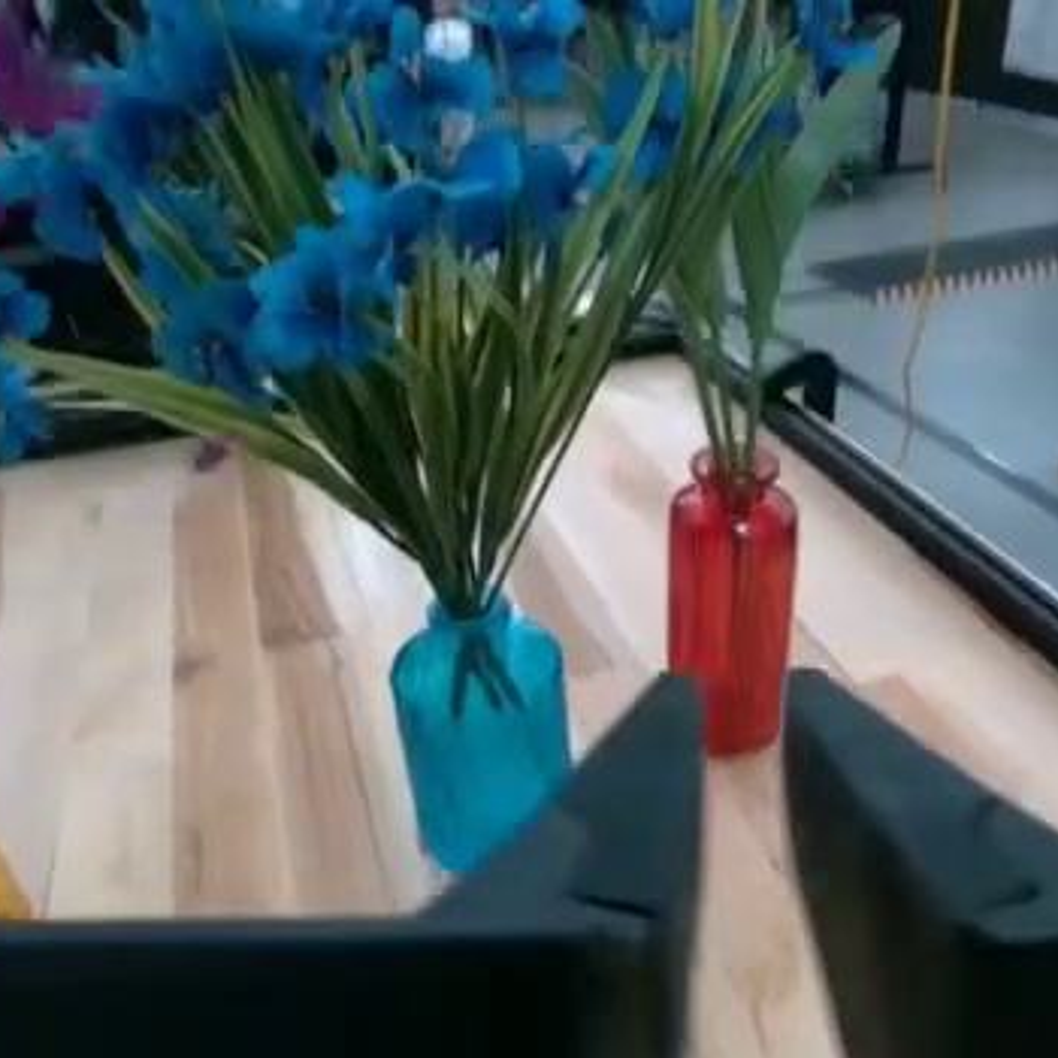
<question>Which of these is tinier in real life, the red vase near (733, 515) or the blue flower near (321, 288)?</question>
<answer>blue flower</answer>
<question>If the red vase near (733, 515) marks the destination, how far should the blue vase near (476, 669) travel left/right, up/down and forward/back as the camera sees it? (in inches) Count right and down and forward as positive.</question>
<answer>[3.7, -2.2, 1.5]</answer>
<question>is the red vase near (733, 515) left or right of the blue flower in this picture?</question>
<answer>right</answer>
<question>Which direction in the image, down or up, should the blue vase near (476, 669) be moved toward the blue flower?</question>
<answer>up</answer>
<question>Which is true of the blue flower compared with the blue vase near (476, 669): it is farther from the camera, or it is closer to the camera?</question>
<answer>closer</answer>
